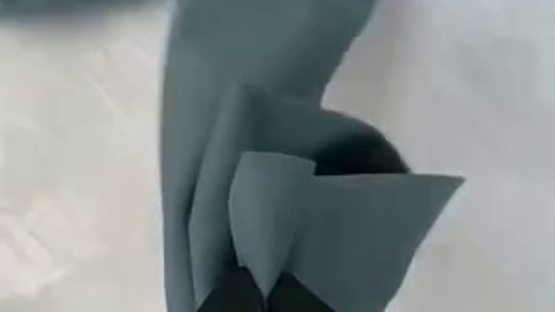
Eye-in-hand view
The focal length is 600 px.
1. Estimate the distance from the camera to the spot at (275, 6). Roughly is fine.
289 mm
2. What's the range from the camera to the spot at (349, 37)? Roughly is fine.
297 mm
3. What's the distance from my viewpoint to the spot at (491, 96)? Roughly is fine.
282 mm
4. From this vantage point, how far off is the spot at (410, 52)? Roughly is fine.
290 mm
5. How far away from the viewer does the spot at (452, 264) sit? Roughly is fine.
298 mm
6. Let me check the distance from the spot at (275, 6) to the spot at (410, 52). Roughly is fine.
66 mm
7. Let me check the distance from the spot at (349, 37) to the spot at (452, 264). Roughly is fine.
120 mm
